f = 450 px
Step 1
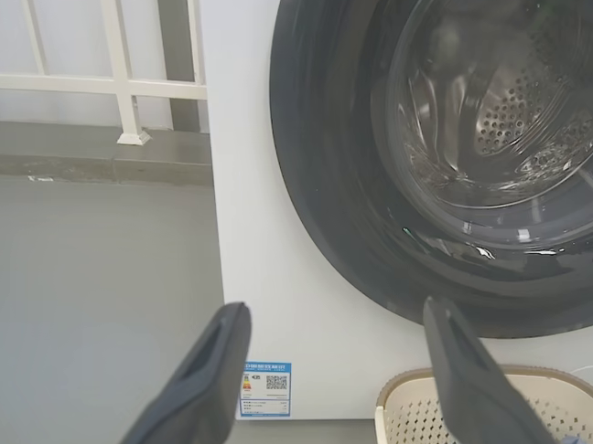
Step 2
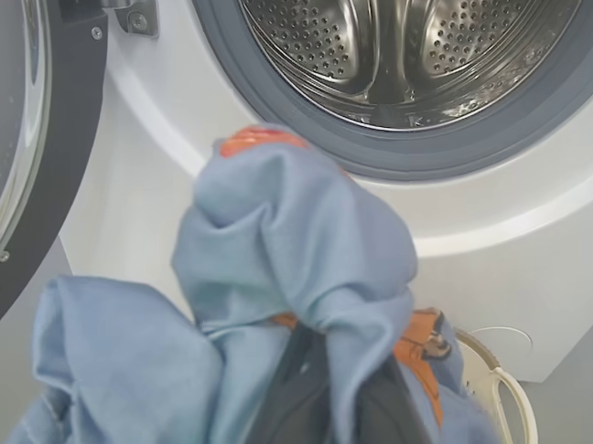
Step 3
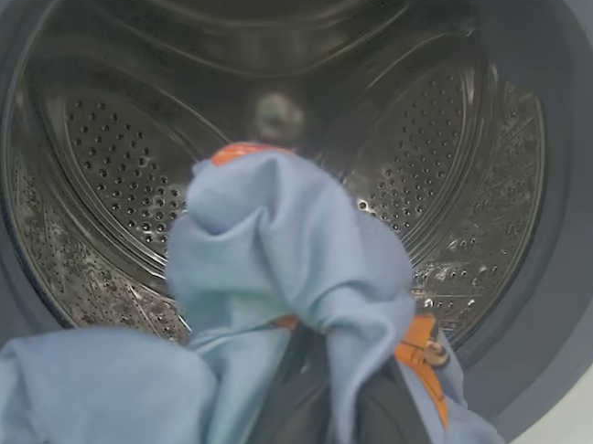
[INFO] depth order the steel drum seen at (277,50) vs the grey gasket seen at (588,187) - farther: steel drum
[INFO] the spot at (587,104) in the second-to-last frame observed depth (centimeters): 34
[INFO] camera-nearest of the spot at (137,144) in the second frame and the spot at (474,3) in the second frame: spot at (137,144) in the second frame
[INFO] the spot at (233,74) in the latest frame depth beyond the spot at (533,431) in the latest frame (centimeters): 20
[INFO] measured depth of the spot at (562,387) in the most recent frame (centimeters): 23
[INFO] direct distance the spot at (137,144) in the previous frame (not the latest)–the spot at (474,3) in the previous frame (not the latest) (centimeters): 48
